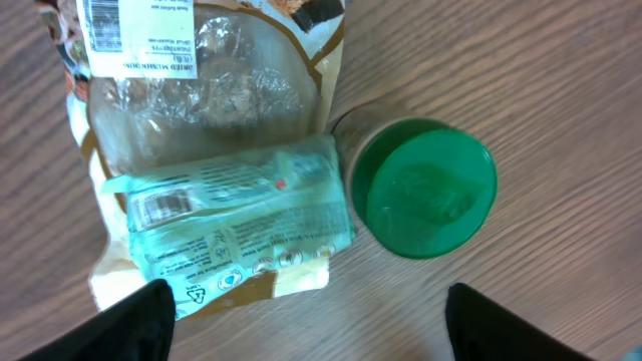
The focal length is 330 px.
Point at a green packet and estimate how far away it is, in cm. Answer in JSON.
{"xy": [239, 215], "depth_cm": 16.3}
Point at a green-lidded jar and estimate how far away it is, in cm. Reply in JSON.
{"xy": [419, 170], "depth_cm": 14.4}
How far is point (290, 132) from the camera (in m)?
0.20
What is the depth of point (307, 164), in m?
0.17
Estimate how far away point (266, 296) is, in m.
0.25
